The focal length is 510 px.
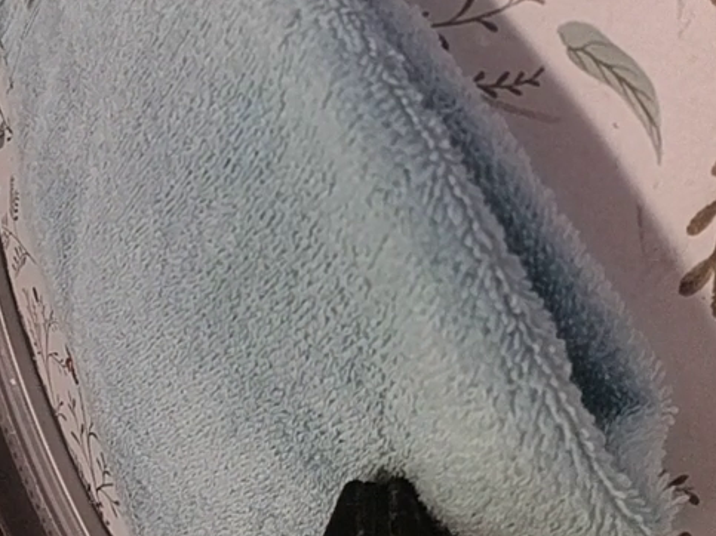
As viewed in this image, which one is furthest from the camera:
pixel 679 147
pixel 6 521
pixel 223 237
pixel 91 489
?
pixel 6 521

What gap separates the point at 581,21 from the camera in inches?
2.56

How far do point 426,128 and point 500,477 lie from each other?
5.5cm

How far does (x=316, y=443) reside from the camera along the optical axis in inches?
3.89

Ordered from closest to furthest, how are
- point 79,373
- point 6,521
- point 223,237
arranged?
point 223,237, point 79,373, point 6,521

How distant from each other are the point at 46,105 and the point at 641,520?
206mm

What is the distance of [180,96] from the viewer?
0.108 meters

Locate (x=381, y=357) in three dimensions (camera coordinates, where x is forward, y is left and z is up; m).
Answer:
(0.086, -0.004, -0.015)

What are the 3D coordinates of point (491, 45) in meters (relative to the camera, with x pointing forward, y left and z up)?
(0.074, -0.022, 0.036)

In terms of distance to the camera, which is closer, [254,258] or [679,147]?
[679,147]

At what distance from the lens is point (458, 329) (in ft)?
0.244

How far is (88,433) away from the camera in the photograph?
20.2cm

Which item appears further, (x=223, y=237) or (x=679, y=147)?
(x=223, y=237)

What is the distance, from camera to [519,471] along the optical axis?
0.071 metres

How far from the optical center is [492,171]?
0.074 metres

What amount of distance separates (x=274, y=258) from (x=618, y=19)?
7.5 cm

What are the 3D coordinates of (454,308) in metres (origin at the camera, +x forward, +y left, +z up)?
(0.074, -0.014, -0.006)

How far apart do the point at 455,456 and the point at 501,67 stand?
0.209 feet

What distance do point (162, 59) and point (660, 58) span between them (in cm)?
10.7

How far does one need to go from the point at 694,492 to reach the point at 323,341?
7.2 centimetres

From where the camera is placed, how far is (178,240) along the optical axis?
11.5 cm

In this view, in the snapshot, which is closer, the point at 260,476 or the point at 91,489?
the point at 260,476

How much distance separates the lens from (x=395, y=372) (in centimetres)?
8.5
